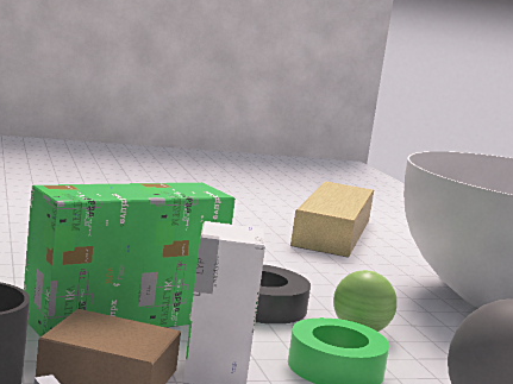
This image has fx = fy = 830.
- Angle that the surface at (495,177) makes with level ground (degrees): 85 deg
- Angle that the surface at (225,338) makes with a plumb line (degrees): 0 deg
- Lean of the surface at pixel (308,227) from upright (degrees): 0 deg
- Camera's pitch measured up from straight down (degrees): 78 deg
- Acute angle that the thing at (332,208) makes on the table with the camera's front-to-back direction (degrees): 13 deg
